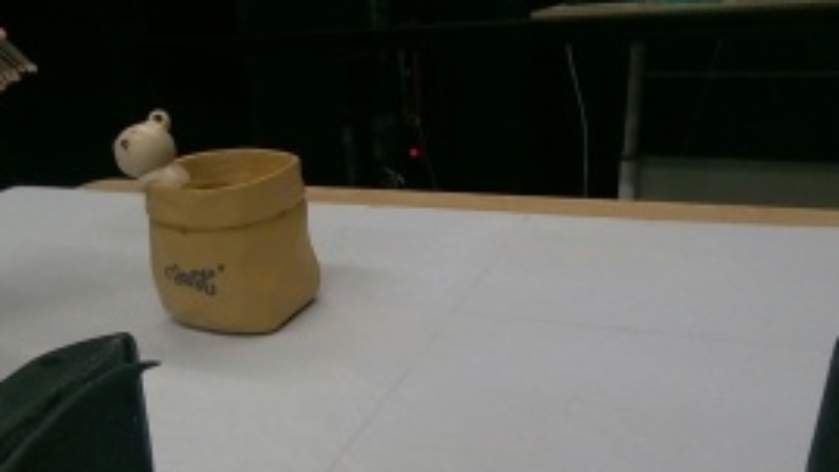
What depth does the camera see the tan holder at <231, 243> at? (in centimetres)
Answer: It's about 31.3 cm away.
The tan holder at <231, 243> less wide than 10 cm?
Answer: Yes.
